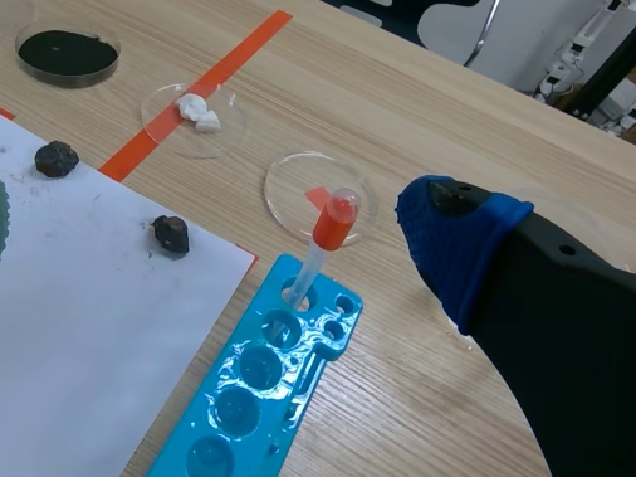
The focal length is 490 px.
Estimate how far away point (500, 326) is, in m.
0.087
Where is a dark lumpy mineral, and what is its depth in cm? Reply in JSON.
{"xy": [57, 160], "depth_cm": 34.2}
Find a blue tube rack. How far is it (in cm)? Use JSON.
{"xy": [233, 437], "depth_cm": 20.3}
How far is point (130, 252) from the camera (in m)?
0.326
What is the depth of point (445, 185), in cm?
10.1
